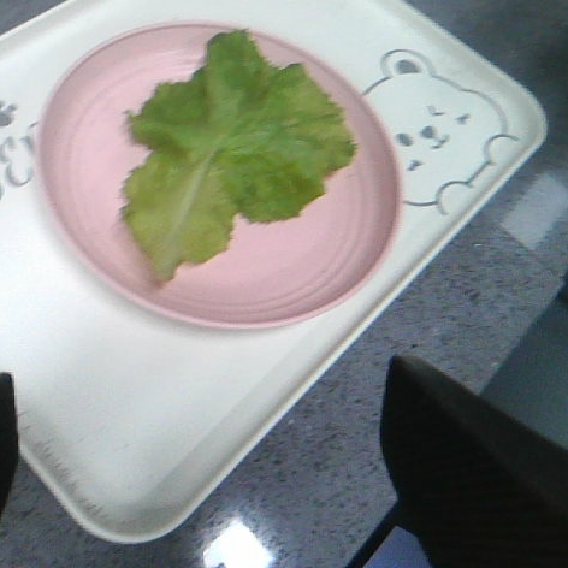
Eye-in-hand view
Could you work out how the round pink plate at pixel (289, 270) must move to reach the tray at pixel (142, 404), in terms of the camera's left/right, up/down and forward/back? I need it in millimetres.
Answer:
Left 76 mm; down 62 mm; back 42 mm.
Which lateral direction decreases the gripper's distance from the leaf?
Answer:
Right.
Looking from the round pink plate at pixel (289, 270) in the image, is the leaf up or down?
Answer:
Up.
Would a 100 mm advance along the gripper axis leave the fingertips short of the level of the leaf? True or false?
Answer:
True.
